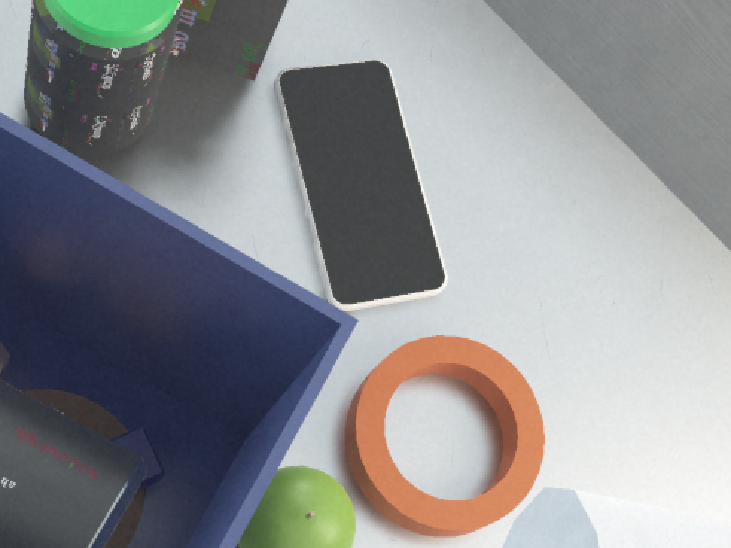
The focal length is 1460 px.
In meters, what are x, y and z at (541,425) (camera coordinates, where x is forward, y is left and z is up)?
(0.808, -0.097, -0.084)

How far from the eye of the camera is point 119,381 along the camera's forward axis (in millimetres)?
779

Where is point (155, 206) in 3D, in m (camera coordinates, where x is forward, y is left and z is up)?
(0.583, 0.083, 0.027)

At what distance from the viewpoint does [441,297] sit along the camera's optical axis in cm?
84.4

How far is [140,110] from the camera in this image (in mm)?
779

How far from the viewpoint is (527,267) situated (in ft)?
2.834

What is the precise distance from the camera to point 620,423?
0.847 meters

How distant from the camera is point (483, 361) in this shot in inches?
31.94

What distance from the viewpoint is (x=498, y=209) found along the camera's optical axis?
34.29 inches

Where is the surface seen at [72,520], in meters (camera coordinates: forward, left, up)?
(0.590, 0.117, -0.098)

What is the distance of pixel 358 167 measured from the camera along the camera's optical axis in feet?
2.779

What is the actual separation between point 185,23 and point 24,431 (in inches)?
11.67

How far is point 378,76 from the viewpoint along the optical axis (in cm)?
86.9
